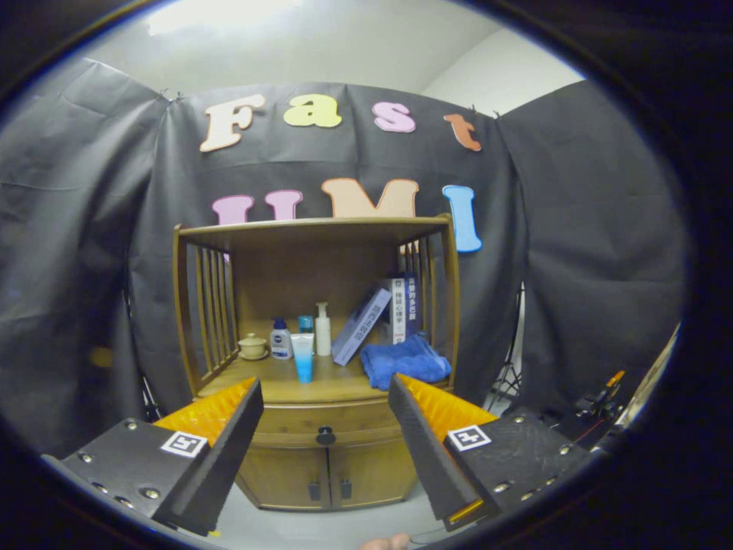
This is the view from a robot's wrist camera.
[request] Find the drawer. Give the pixel, then the depth in centimetres. Write "absent" for anything that's not in the picture.
[reply] column 320, row 428, 38.4 centimeters
